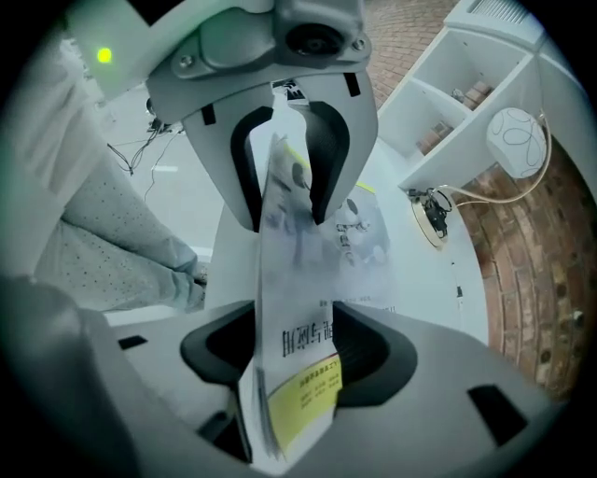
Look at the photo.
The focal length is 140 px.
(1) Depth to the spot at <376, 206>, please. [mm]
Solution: Approx. 197 mm
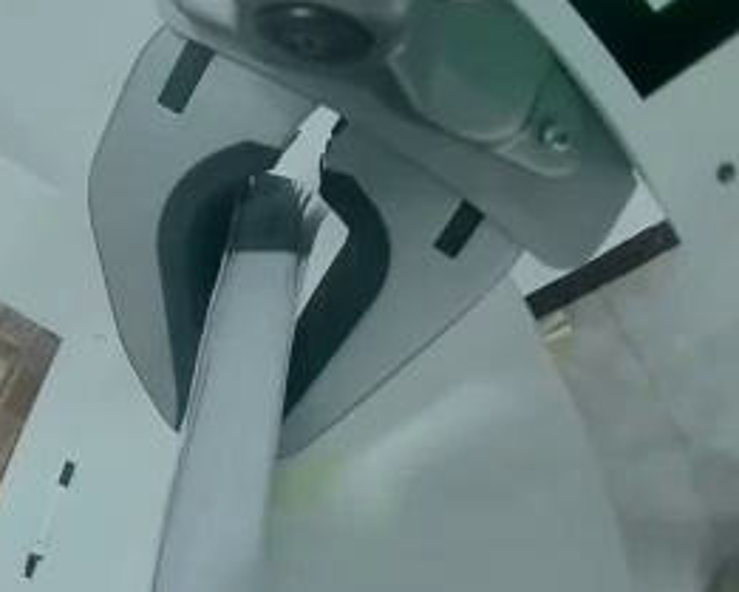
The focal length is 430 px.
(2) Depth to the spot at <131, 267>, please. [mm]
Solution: Approx. 98 mm
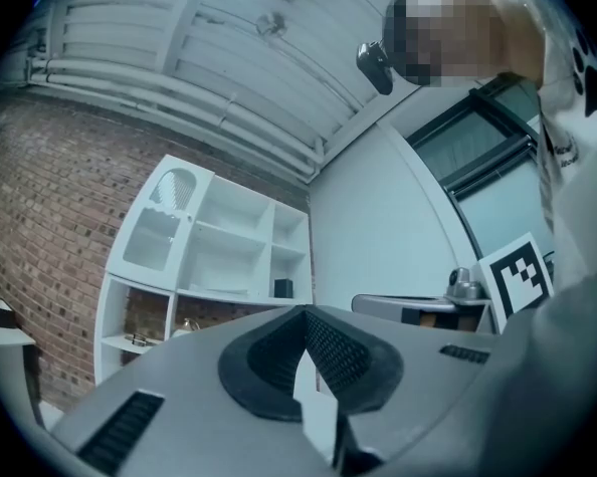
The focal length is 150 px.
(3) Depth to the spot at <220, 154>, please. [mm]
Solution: Approx. 1246 mm
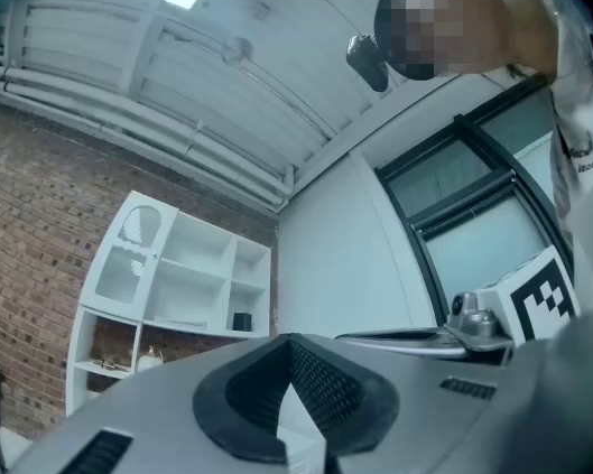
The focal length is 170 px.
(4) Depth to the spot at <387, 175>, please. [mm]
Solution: Approx. 1501 mm
